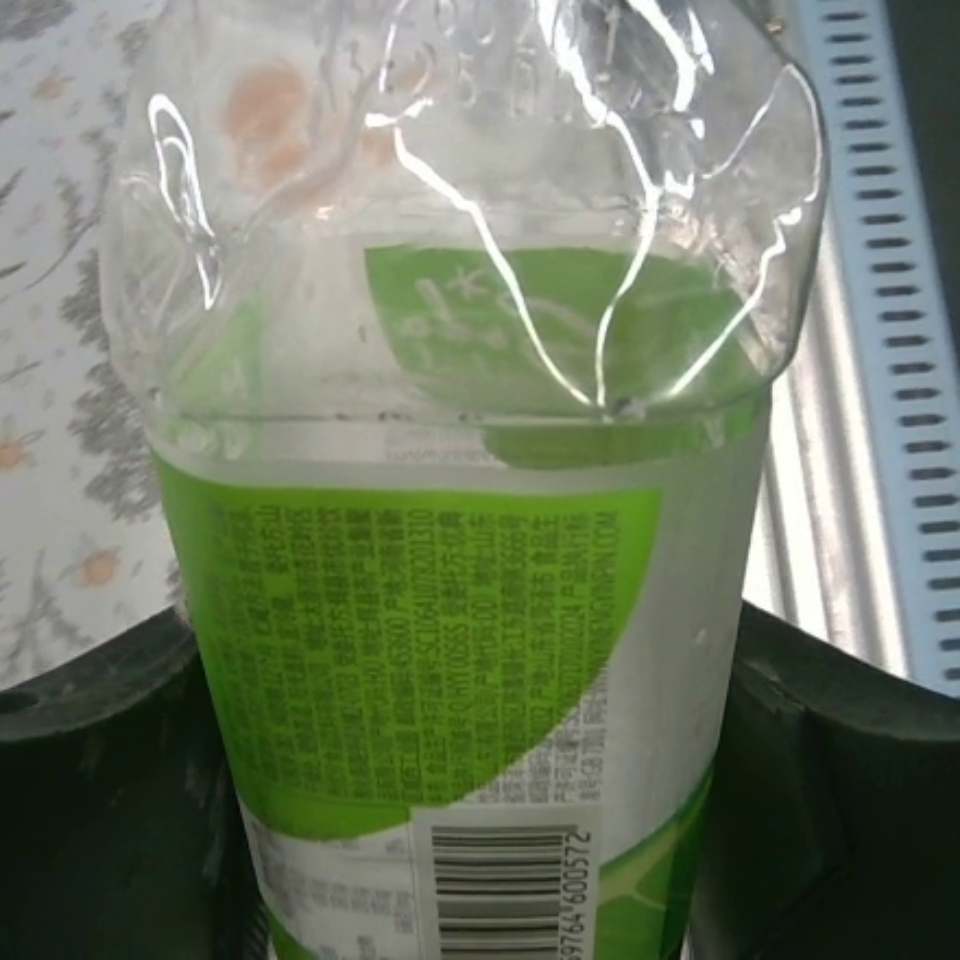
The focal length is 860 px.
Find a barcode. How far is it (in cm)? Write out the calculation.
Location: (511, 889)
Opposite edges: (428, 883), (594, 883)
Apparent size = 594 - 428 = 166 px
Real size ~ 1.5 cm
Distance = focal length * real size / apparent size = 860 * 1.5 / 166 = 7.8 cm
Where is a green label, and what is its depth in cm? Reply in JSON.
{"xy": [400, 638], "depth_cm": 6.4}
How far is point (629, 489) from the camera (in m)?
0.06
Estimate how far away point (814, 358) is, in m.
0.35
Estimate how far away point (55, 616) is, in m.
0.33
